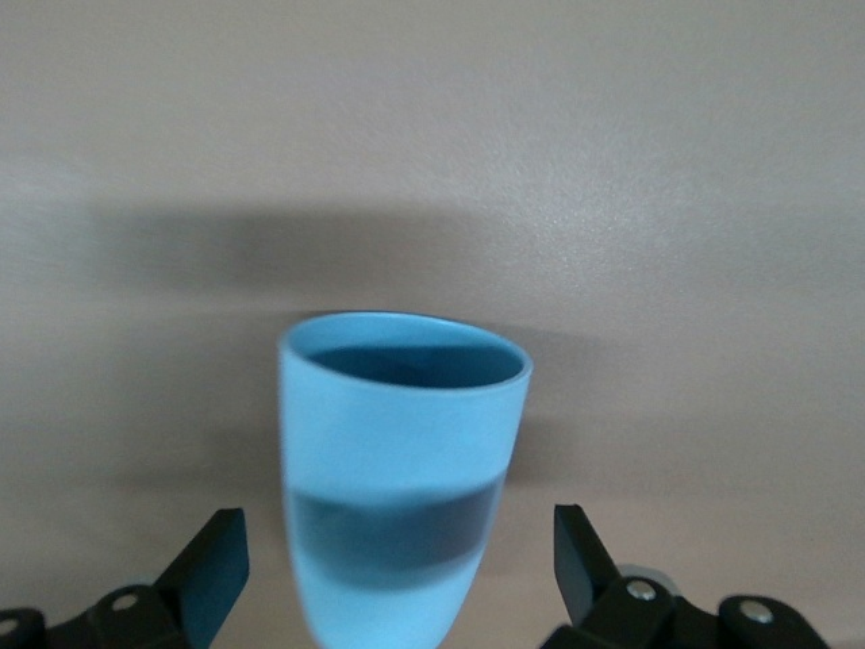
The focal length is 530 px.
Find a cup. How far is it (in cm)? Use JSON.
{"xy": [400, 404], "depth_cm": 14.1}
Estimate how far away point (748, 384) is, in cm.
20.5
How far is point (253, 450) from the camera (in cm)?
20.7
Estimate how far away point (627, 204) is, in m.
0.191
